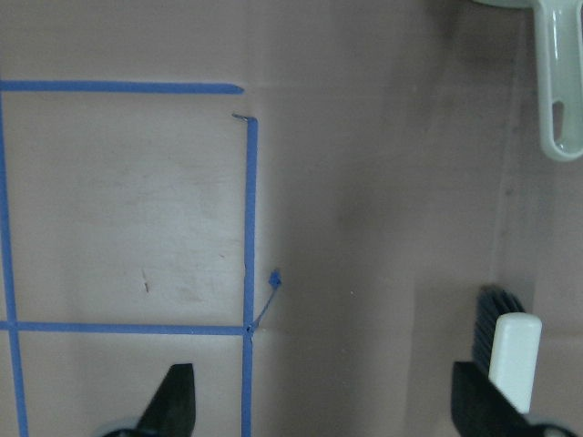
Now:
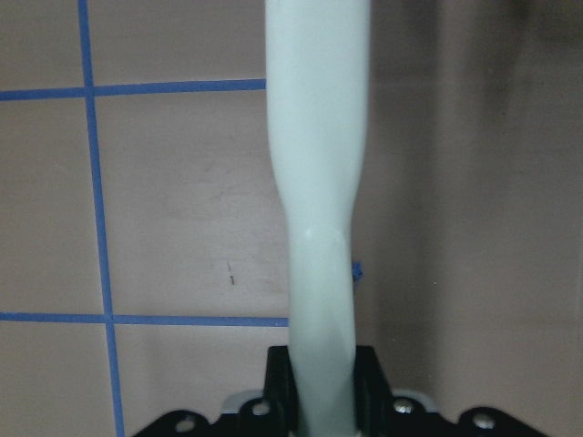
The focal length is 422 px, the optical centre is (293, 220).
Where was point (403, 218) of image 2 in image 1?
[323, 231]
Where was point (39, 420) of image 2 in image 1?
out of view
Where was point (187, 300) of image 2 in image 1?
[98, 308]
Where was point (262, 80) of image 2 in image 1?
[183, 81]
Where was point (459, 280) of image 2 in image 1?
[376, 294]
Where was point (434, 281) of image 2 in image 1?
[352, 294]
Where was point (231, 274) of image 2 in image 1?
[146, 281]
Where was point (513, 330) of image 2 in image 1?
[425, 343]
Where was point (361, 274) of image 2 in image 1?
[279, 283]
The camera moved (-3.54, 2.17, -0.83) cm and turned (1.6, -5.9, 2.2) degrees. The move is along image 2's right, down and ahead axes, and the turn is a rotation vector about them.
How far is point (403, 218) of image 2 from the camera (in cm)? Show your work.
Same point in image 1: (323, 231)
Lens distortion: small
Without the rotation = (323, 231) rotated by (-1.6, 5.9, -2.2) degrees = (368, 241)
Shift in x = 368 - 403 = -35 px
Pixels from centre = 368 - 293 = 75 px
Depth = (focal length × move right - pixels from centre × move ahead) / shift = (422 × (-3.54) - 75 × (-0.83)) / (-35) = (-1493.88 - (-62.25)) / (-35) = -1431.63 / (-35) = 40.9 cm
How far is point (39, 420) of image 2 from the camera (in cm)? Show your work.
Same point in image 1: out of view, so can't triangulate
Depth ≈ 48.7 cm
